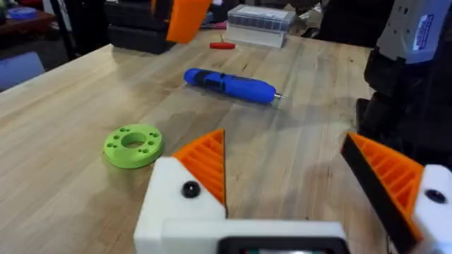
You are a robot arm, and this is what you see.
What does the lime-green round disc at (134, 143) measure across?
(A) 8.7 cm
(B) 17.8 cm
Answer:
A
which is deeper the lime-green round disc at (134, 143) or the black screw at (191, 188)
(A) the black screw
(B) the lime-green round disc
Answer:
B
